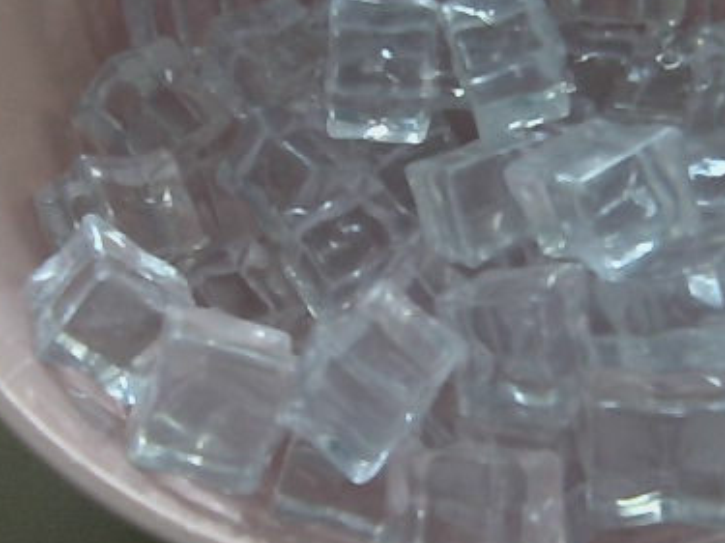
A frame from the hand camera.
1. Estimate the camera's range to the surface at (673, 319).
That's 15.2 centimetres.
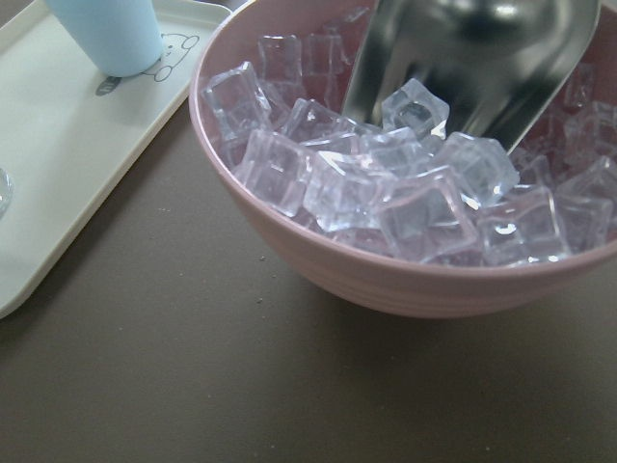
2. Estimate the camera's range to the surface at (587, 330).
That's 22.1 centimetres.
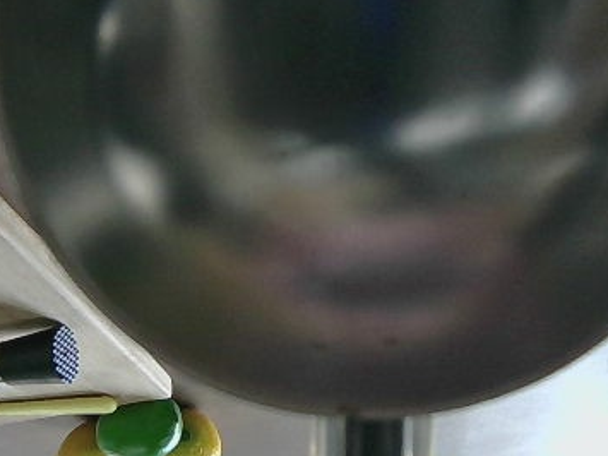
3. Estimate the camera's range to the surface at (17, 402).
That's 53.9 centimetres.
